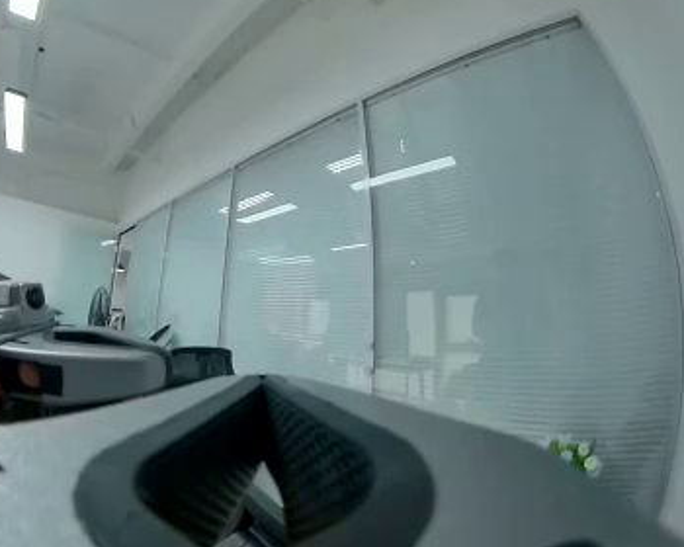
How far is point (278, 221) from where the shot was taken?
1.725 m

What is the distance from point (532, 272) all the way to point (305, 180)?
1.208 m

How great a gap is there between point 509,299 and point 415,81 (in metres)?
1.061

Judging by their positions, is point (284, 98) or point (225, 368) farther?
point (284, 98)

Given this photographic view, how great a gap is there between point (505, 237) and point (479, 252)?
0.353 ft

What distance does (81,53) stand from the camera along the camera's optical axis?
1578mm

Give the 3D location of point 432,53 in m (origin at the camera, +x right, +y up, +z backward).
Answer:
(0.489, 1.042, -1.209)

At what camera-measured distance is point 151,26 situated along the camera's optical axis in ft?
5.246

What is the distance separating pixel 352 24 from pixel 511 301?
178.7 centimetres

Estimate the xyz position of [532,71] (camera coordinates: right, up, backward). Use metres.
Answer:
(0.814, 0.775, -0.967)

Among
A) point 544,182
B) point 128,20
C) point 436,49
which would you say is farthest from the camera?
point 128,20

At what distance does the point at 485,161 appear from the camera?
108.8cm

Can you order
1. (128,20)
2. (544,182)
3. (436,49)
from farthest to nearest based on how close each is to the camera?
1. (128,20)
2. (436,49)
3. (544,182)

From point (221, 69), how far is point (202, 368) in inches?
105.94

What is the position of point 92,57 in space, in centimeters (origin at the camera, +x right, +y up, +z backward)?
(-226.1, 200.5, -167.4)

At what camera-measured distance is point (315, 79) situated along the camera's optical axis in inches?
64.51

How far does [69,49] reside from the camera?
1485mm

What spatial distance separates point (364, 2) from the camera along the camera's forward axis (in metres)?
1.447

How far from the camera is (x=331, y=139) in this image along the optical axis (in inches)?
60.93

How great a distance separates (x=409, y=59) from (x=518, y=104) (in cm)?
61.3

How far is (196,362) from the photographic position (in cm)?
127.9

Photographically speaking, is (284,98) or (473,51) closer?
(473,51)

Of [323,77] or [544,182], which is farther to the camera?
[323,77]
